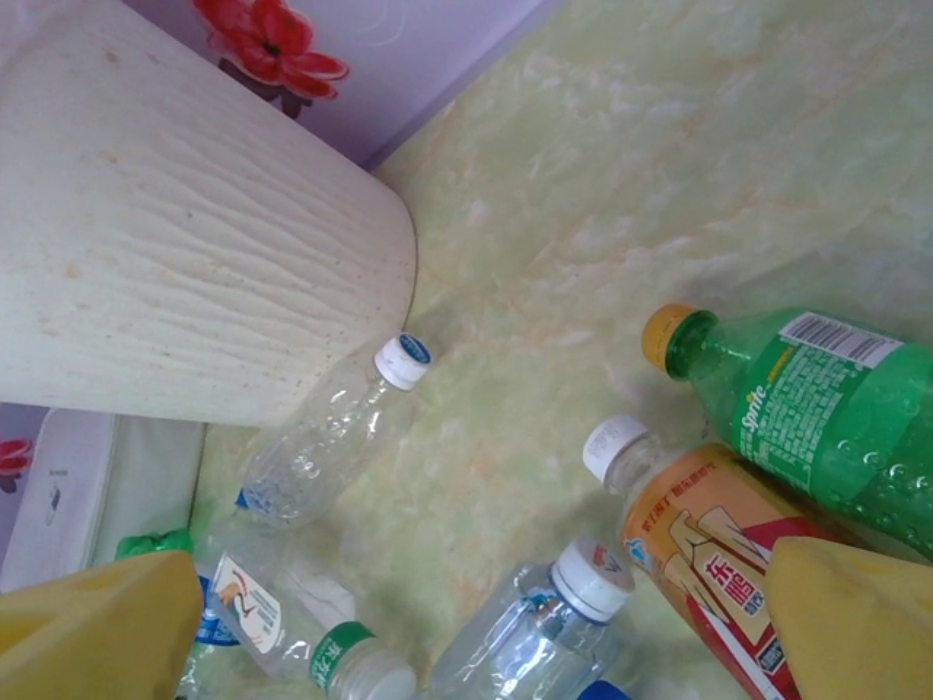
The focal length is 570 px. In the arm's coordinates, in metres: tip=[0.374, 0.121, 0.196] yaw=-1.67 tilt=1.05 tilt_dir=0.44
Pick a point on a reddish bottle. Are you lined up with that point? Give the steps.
Reddish bottle: at (715, 569)
Spot straight below the gripper: (742, 576)
Gap right in the image ≈ -0.008 m
Gap up in the image ≈ 0.003 m
Image right, in the arm's axes = (cos(yaw), sin(yaw)) = (cos(-1.67), sin(-1.67)) = (-0.099, -0.995)
Image up, in the arm's axes = (-sin(yaw), cos(yaw)) = (0.995, -0.099)
Move = gap right × image right + gap up × image up = -0.008 × (-0.099, -0.995) + 0.003 × (0.995, -0.099) = (0.004, 0.008) m
Goal = tip + move = (0.374, 0.121) + (0.004, 0.008) = (0.378, 0.129) m
Length of the move = √(0.004² + 0.008²) = 0.009 m
Lined up (within 0.02 m)? 0.009 < 0.02, so yes
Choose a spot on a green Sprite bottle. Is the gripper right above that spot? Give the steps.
Green Sprite bottle: at (831, 423)
Spot straight below the gripper: (742, 576)
Gap right in the image ≈ 0.034 m
Gap up in the image ≈ 0.043 m
Image right, in the arm's axes = (cos(yaw), sin(yaw)) = (cos(-1.67), sin(-1.67)) = (-0.099, -0.995)
Image up, in the arm's axes = (-sin(yaw), cos(yaw)) = (0.995, -0.099)
Move = gap right × image right + gap up × image up = 0.034 × (-0.099, -0.995) + 0.043 × (0.995, -0.099) = (0.039, -0.038) m
Goal = tip + move = (0.374, 0.121) + (0.039, -0.038) = (0.413, 0.083) m
Length of the move = √(0.039² + (-0.038)²) = 0.054 m
Lined up (within 0.02 m)? 0.054 ≥ 0.02, so no
